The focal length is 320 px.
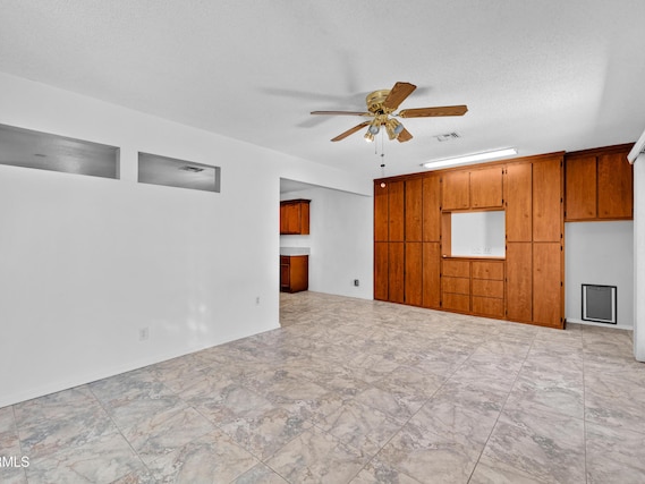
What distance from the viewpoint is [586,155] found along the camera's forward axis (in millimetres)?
4734

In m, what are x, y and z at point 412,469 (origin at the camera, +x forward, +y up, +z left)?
(1.84, -1.30, -0.51)

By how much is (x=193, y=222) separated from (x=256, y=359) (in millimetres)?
1722

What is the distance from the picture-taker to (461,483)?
5.74 feet

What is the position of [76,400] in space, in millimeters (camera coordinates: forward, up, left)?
(2519, -1297, 2015)

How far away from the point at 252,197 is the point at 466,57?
2.92 metres

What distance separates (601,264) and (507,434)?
4171 mm

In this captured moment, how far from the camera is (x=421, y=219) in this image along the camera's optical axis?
613cm

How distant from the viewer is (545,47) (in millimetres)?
2198

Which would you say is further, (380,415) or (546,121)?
(546,121)

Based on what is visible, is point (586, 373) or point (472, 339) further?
point (472, 339)

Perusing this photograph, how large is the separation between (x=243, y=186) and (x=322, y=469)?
333 centimetres

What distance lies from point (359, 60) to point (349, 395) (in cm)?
264

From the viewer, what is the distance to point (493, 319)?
536 cm

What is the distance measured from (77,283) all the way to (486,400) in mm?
3675

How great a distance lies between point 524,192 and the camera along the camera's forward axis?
509cm

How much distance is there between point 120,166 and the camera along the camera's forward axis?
3086 mm

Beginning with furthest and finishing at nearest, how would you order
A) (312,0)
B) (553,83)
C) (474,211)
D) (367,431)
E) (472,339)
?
(474,211)
(472,339)
(553,83)
(367,431)
(312,0)

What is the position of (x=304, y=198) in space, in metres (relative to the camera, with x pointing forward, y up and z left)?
(8.17, 1.11, 0.49)

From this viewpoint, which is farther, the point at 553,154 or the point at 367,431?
the point at 553,154

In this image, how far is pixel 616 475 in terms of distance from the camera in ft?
6.08

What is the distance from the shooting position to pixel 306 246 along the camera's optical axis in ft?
27.0

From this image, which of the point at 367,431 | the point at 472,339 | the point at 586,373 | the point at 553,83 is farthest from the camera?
the point at 472,339
